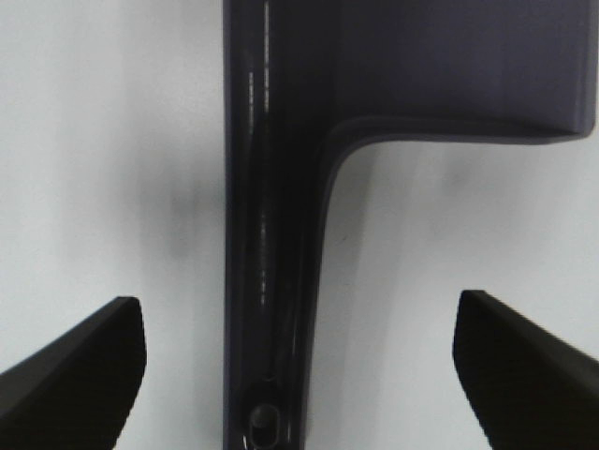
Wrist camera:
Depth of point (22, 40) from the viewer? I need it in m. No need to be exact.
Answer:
0.13 m.
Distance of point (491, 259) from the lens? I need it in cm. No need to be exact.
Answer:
17 cm.
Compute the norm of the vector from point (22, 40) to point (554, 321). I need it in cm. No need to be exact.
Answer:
20 cm.
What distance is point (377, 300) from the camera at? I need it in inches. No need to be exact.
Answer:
7 in.
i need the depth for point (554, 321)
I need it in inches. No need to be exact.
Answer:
7 in.
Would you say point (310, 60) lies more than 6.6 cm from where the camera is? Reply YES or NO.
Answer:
YES.
